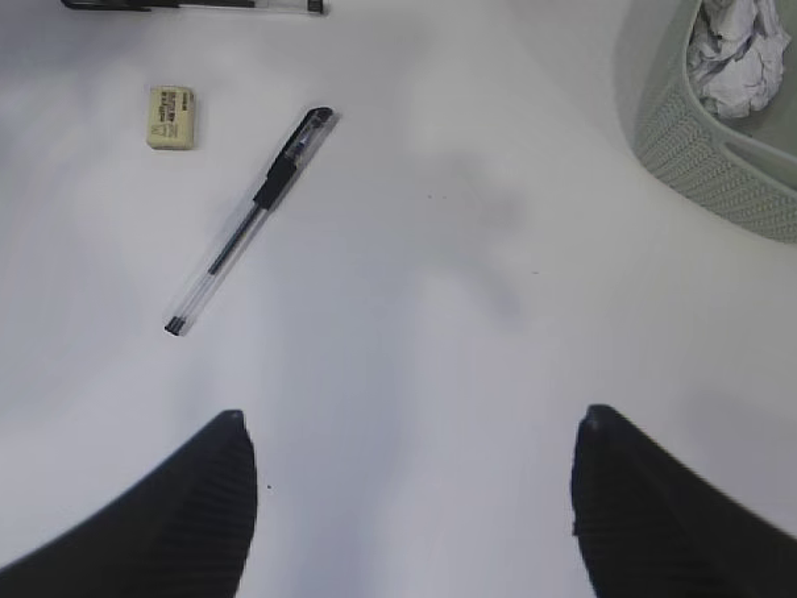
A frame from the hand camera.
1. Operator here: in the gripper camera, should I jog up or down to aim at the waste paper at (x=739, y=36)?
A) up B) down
A
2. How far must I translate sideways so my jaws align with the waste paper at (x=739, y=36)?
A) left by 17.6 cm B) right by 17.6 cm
B
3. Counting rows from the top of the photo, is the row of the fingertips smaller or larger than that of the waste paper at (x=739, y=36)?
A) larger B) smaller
A
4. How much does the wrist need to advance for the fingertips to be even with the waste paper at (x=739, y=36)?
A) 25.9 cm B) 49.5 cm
A
